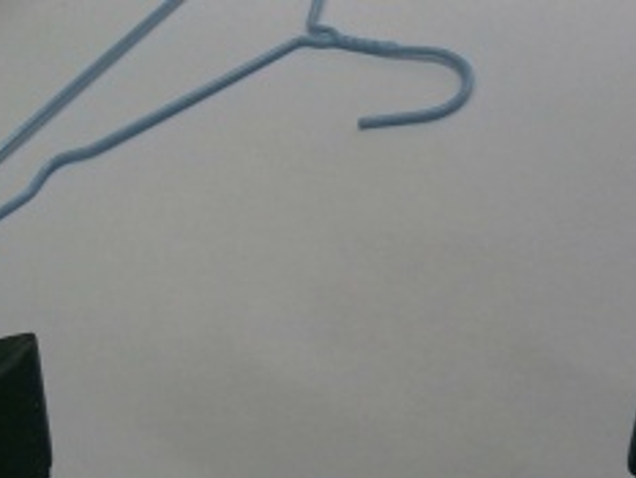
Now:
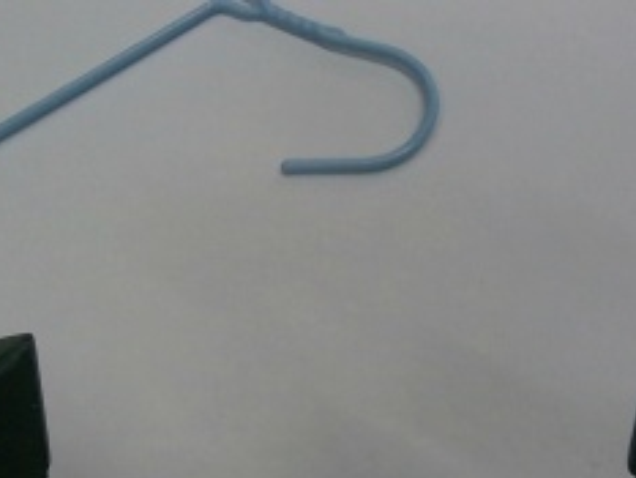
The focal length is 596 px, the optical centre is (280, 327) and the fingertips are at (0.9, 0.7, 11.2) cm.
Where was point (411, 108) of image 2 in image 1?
[452, 84]
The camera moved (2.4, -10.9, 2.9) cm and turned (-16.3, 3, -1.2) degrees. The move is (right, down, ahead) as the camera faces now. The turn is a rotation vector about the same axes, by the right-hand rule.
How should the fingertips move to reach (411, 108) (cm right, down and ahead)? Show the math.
Match in image 1: (452, 84)
Lens distortion: small
With the camera's turn undone = (452, 84) rotated by (16.3, -3, 1.2) degrees = (454, -136)
Shift in y = -136 - 108 = -244 px
Pixels from centre = -136 - 327 = -463 px
Depth = (focal length · move down - pixels from centre · move ahead) / shift = (596 · (-10.9) - (-463) · 2.9) / (-244) = (-6496.4 - (-1342.7)) / (-244) = -5153.7 / (-244) = 21.1 cm
Right of the camera = (x - centre x) · depth / focal length = (411 - 280) · 21.1 / 596 = 4.6 cm
Down from the camera = (y - centre y) · depth / focal length = (108 - 327) · 21.1 / 596 = -7.8 cm
Offset = (right, down, depth) - fingertips = (4.6, -7.8, 21.1) - (0.9, 0.7, 11.2) = (3.7, -8.5, 9.9) cm
Would the fingertips close on that exact spot? no
